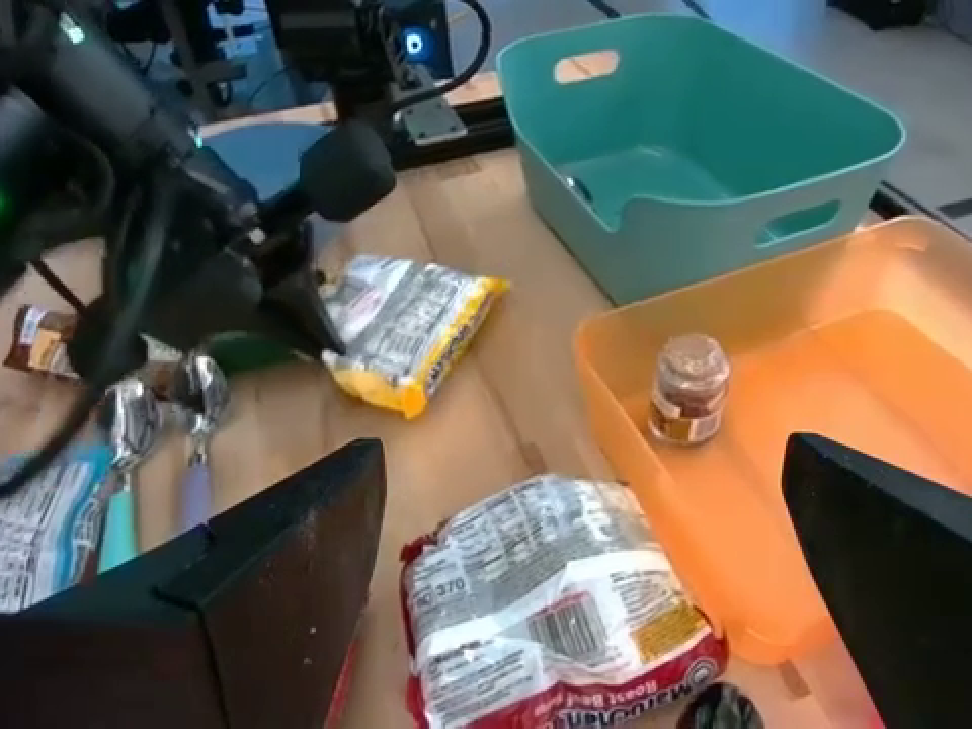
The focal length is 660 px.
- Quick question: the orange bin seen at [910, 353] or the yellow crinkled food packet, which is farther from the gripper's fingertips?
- the orange bin
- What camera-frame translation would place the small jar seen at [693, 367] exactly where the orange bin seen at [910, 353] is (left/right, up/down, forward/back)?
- 160 millimeters right, then 8 millimeters up, then 82 millimeters forward
